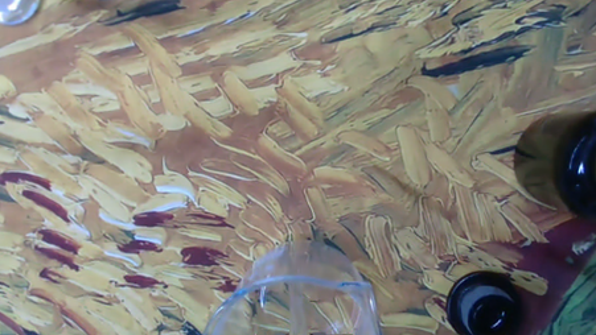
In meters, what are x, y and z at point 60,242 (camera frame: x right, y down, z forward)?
(-0.150, 0.047, 0.379)

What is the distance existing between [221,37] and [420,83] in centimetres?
12.4

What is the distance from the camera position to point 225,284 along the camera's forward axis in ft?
1.231

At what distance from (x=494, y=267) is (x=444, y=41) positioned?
140 mm

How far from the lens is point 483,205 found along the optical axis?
0.362 meters

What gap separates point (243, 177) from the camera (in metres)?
0.370

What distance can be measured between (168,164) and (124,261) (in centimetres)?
6.8

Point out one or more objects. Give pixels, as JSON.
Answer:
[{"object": "clear glass beaker", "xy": [299, 294]}]

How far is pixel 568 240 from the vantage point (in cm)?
36.0

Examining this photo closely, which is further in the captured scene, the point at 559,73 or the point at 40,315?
the point at 40,315

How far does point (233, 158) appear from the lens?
0.370 meters

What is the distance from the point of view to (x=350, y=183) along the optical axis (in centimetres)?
36.6

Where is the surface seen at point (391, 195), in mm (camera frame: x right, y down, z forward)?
(58, 17, 365)

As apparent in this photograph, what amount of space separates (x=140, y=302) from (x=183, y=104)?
12.8 cm

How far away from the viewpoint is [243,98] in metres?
0.365

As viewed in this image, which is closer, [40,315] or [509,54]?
[509,54]

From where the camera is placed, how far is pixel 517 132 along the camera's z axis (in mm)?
358
